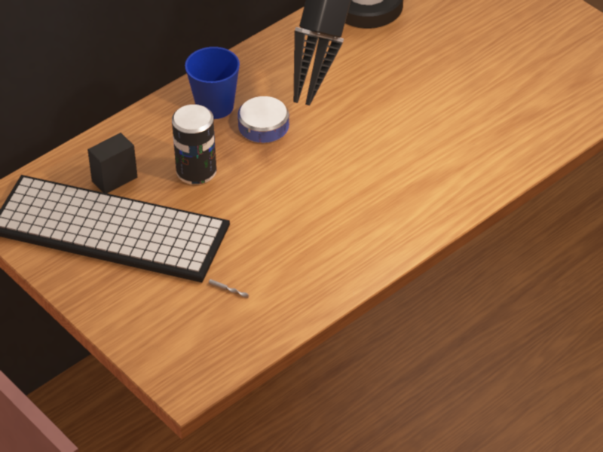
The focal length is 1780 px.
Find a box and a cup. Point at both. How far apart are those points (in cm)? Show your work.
Box: pixel (112, 163), depth ≈ 283.8 cm
Cup: pixel (213, 79), depth ≈ 301.5 cm
Difference in the image plane ≈ 21.2 cm
Depth difference = 301.5 − 283.8 = 17.7 cm
Straight-line distance = √(difference in the image plane² + depth difference²) = √(21.2² + 17.7²) = 27.6 cm
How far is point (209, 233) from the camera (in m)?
2.79
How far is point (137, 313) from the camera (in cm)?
269.4
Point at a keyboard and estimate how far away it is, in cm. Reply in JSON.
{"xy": [111, 227], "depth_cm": 279.6}
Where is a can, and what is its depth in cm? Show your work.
Location: (194, 144)
Edges: (191, 104), (196, 183)
Size in pixels = √((196 − 191)² + (183 − 104)²) = 79 px
True size ≈ 13.1 cm
Distance from the camera = focal length × true size / size in pixels = 1780 × 13.1 / 79 = 295.2 cm
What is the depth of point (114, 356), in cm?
263.5
